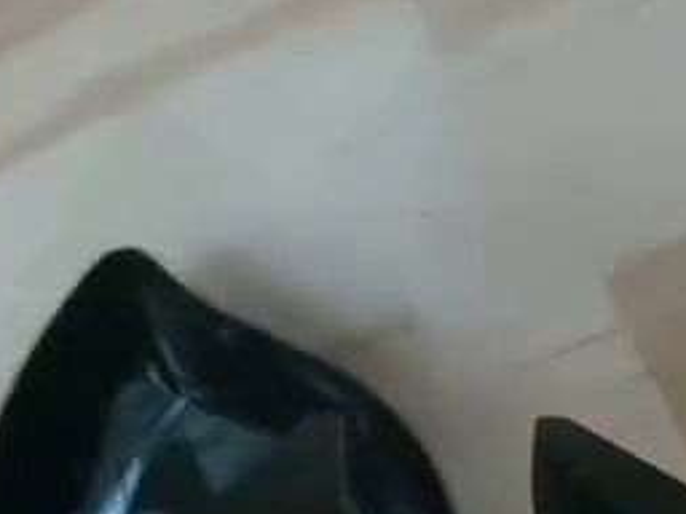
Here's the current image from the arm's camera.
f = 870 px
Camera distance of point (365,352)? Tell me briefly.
The picture puts point (365,352) at a depth of 15.6 cm.

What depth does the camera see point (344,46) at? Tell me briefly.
The distance from the camera to point (344,46) is 15.4 cm.

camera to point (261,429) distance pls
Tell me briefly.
Point (261,429) has a depth from the camera of 13.1 cm.

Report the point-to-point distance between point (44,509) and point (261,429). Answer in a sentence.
A straight line from point (44,509) to point (261,429) would be 4.0 cm long.

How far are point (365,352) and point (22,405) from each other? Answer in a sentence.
A string stretched from point (365,352) to point (22,405) would measure 5.9 cm.

